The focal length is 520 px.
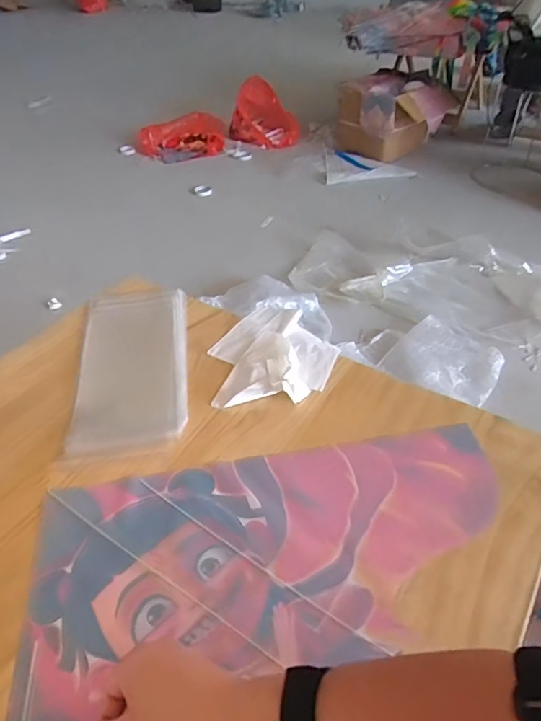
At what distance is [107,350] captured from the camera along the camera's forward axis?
76.5cm

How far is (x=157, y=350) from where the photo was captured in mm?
770

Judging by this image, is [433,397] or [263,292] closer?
[433,397]

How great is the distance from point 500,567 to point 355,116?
2.05 metres

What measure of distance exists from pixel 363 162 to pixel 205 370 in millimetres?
1680

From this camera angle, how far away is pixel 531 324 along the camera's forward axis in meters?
1.47

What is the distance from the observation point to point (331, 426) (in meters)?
0.68

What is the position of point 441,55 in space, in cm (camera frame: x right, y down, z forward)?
(65.1, -116.3, 198.1)

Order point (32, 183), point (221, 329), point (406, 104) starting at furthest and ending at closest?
point (32, 183) → point (406, 104) → point (221, 329)

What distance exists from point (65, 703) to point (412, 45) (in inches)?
96.83

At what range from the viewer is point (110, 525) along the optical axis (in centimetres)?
57.4

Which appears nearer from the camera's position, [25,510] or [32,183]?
[25,510]

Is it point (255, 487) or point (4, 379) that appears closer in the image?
point (255, 487)

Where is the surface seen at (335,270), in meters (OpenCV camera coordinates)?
(0.218, -0.303, 1.738)

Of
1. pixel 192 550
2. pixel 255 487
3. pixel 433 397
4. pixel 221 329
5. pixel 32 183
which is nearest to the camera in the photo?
pixel 192 550

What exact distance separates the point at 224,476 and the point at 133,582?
15.3 centimetres

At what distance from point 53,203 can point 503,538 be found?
2405mm

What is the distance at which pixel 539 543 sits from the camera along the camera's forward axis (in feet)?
1.75

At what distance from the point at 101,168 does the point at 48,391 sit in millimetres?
2084

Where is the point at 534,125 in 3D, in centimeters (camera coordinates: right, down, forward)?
(94.1, -83.8, 185.3)

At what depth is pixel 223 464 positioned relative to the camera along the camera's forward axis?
629 millimetres

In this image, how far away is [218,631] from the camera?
491 mm

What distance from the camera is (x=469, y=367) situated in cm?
136.3
